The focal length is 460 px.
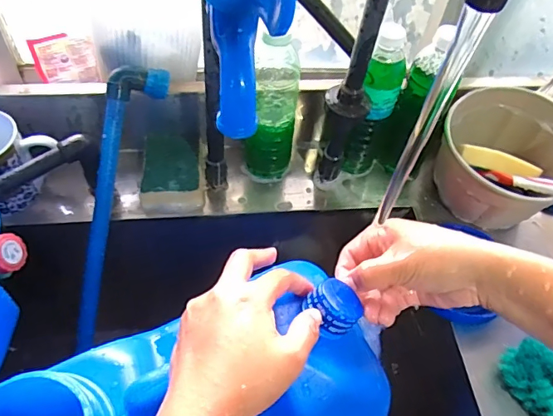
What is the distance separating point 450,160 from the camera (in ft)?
1.808

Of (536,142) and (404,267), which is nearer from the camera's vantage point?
(404,267)

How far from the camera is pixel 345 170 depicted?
0.645 meters

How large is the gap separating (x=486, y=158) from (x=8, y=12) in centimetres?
65.9

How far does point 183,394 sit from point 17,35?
1.943 ft

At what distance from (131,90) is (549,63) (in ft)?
2.030

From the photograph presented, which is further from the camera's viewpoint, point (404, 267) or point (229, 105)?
point (404, 267)

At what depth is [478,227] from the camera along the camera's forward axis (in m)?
0.620

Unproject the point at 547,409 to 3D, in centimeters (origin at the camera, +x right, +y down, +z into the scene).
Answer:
(26.5, 19.7, 45.2)

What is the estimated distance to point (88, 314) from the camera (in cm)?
57.9

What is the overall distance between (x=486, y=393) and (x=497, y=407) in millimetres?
16

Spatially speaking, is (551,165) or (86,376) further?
(551,165)

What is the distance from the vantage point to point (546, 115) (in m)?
0.594

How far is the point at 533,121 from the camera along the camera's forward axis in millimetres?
612

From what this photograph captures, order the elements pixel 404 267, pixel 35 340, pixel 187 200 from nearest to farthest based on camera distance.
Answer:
pixel 404 267 < pixel 187 200 < pixel 35 340

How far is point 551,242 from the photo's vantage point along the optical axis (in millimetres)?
597

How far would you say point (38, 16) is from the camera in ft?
2.075

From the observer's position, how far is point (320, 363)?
0.333 metres

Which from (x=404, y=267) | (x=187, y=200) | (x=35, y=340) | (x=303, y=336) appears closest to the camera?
(x=303, y=336)

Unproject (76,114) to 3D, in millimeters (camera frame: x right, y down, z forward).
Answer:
(-250, -117, 578)

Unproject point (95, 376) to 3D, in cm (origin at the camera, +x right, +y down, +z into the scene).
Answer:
(-14.1, 13.1, 36.0)

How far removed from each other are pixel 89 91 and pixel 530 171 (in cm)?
55.2

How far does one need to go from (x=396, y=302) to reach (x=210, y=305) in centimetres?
15.8
